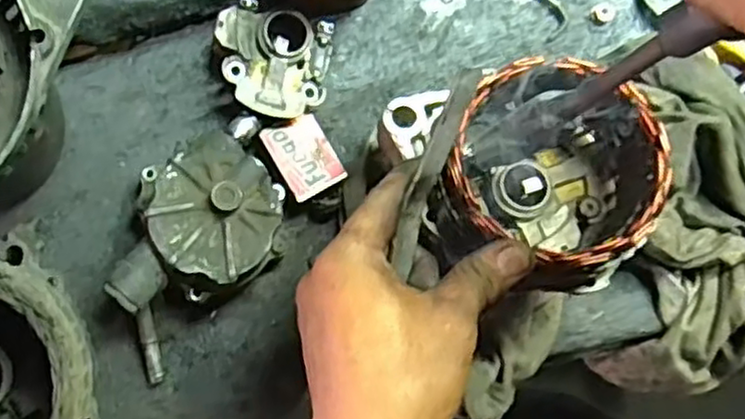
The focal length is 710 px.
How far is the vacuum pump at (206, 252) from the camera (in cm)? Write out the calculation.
Edges: (254, 119), (152, 386)
Actual size ≈ 17.5 cm
Size in the image = √((254 - 152)² + (386 - 119)²) = 286 px
Depth = focal length × actual size / size in the image = 710 × 17.5 / 286 = 43.4 cm
